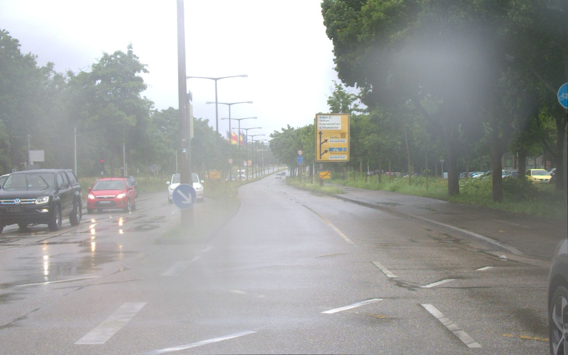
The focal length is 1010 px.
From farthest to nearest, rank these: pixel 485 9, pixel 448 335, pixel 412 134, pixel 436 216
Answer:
pixel 412 134 → pixel 436 216 → pixel 485 9 → pixel 448 335

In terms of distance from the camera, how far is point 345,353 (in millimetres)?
8379

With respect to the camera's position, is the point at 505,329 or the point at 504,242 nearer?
the point at 505,329

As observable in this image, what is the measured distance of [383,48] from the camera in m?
46.2

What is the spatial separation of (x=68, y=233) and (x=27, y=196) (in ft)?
7.02

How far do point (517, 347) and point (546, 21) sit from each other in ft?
72.2

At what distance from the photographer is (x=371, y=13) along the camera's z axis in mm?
48953

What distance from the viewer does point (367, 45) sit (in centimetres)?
4702

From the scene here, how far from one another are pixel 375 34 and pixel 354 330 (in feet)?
104

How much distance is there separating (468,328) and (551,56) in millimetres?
24703

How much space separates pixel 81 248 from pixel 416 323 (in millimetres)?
14230

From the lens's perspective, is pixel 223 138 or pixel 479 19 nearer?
pixel 223 138

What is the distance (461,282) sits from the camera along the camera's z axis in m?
14.5

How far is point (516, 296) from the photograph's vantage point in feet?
41.3

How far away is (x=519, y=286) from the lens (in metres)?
13.7

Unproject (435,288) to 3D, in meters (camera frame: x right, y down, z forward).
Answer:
(2.05, 1.52, 13.58)

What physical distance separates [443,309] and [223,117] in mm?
13306

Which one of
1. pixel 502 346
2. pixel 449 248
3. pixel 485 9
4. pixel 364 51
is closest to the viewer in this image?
pixel 502 346

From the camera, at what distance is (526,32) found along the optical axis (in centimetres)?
2939

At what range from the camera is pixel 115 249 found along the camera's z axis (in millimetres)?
23457

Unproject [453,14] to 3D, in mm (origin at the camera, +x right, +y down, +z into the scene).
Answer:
(5096, -4716, 30159)

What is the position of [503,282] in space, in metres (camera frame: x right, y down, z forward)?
(3.14, 1.53, 14.38)

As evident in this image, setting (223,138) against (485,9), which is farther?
(485,9)
